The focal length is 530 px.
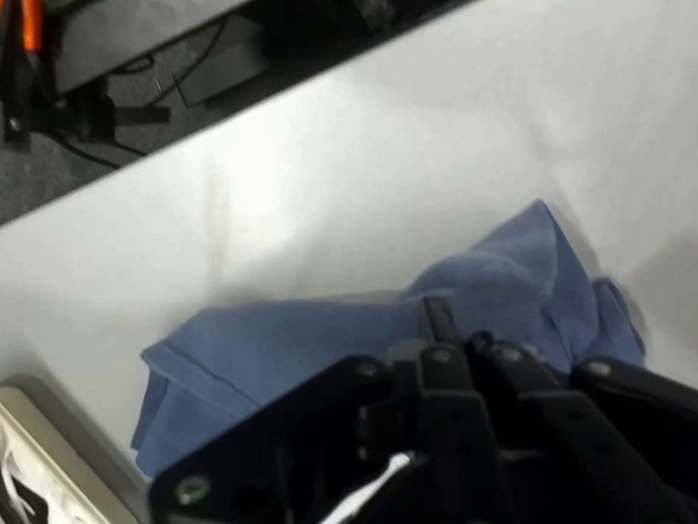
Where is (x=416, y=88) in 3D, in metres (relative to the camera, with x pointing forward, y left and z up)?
(0.356, -0.045, 0.116)

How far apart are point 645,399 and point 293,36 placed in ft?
3.355

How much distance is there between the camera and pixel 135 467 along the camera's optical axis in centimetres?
48.3

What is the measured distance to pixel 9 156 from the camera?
1.258m

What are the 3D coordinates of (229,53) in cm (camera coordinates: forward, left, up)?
(103.4, 23.2, 40.5)

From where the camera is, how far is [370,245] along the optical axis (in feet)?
1.278

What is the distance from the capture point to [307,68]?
1.030 metres

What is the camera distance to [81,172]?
1.246m

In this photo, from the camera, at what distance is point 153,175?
0.401 m

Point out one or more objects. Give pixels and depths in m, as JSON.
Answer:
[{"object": "table", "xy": [386, 159], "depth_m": 0.372}]

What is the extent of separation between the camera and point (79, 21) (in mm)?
371

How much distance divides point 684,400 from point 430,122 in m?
0.281

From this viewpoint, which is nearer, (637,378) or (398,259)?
(637,378)

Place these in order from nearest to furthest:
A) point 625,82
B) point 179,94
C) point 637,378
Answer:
1. point 637,378
2. point 625,82
3. point 179,94

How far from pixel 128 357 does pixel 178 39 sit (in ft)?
0.846

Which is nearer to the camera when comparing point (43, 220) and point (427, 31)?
point (427, 31)

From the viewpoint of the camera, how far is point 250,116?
1.239ft

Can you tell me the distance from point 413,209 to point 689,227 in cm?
18.3
